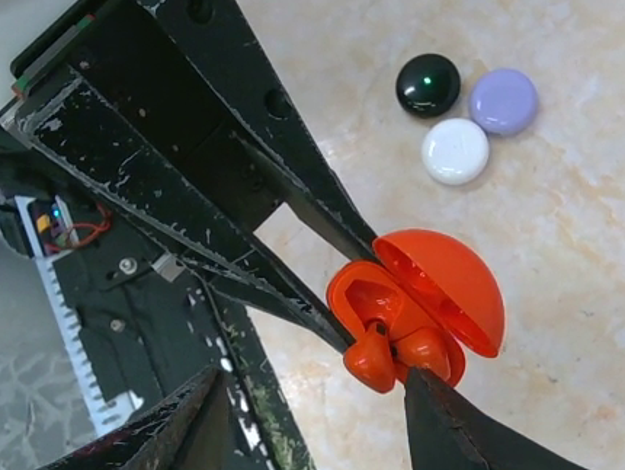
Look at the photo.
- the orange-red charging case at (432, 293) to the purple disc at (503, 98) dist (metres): 0.307
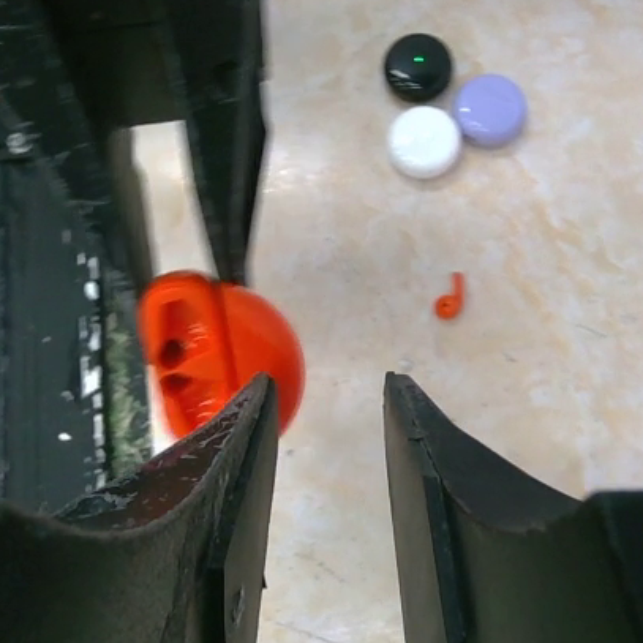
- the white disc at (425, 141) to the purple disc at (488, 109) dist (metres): 0.048
